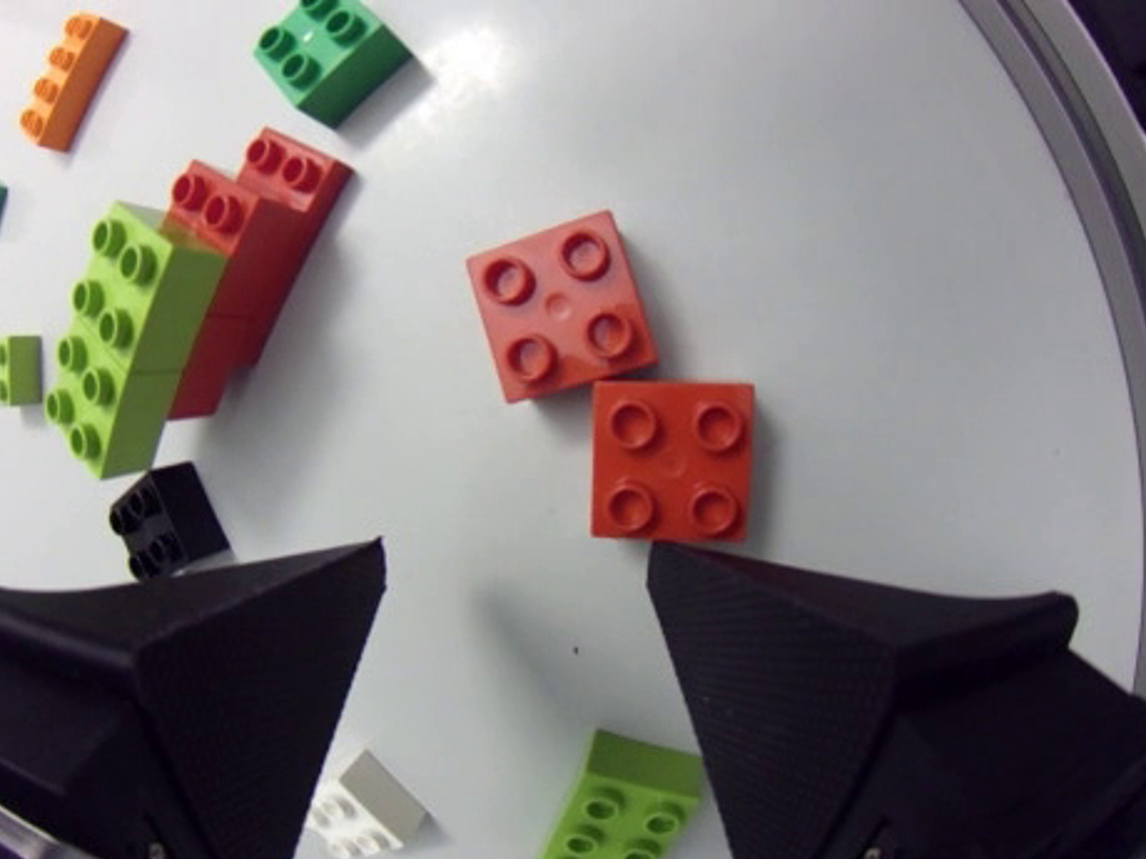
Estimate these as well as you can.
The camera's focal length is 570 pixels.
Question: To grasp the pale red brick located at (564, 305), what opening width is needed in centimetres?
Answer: 3.1 centimetres

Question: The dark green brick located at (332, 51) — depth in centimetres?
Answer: 11.8 centimetres

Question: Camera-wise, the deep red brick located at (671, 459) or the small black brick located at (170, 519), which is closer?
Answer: the deep red brick

